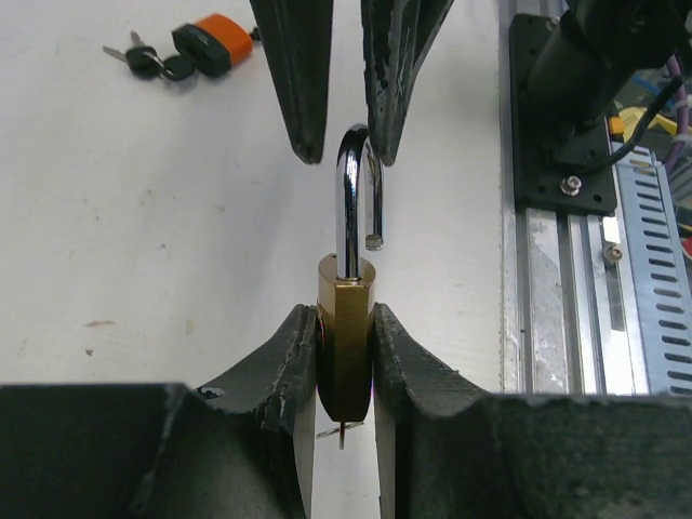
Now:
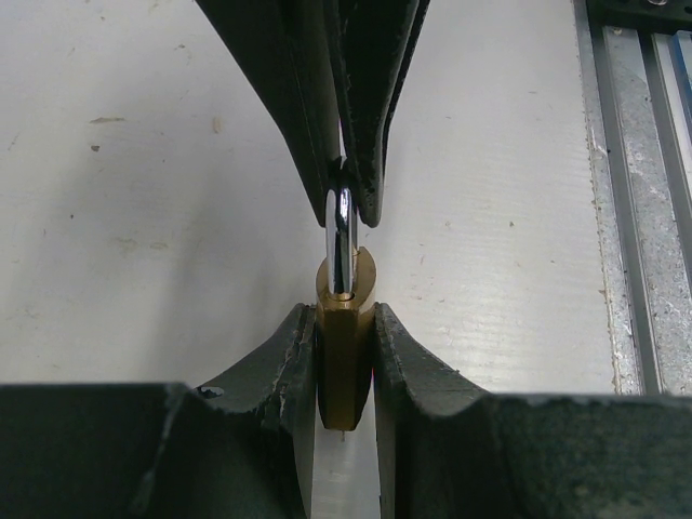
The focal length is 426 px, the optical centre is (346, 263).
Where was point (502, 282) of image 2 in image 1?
hidden
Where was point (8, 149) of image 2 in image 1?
[18, 355]
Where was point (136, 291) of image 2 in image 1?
hidden
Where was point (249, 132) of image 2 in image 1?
[216, 334]
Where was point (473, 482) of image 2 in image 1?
on the gripper
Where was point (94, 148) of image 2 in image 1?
[88, 352]
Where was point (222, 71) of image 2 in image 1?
[195, 272]
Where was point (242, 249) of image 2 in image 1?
hidden
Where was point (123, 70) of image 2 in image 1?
[113, 272]
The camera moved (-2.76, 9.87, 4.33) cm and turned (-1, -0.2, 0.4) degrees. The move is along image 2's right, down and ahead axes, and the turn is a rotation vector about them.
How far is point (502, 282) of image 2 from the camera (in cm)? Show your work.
Match in image 1: hidden, so can't triangulate
Estimated depth ~ 17.7 cm
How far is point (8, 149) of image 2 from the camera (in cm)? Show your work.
Match in image 1: (18, 355)
Lens distortion: small
Corrected for the turn = (18, 355) rotated by (1, 0.2, -0.4) degrees = (22, 349)
Disparity in y = 349 - 149 = 200 px
Pixels from centre = 349 - 263 = 86 px
Depth = (focal length * move down - pixels from centre * move ahead) / disparity = (426 * 9.87 - 86 * 4.33) / 200 = (4204.62 - 372.38) / 200 = 3832.24 / 200 = 19.2 cm
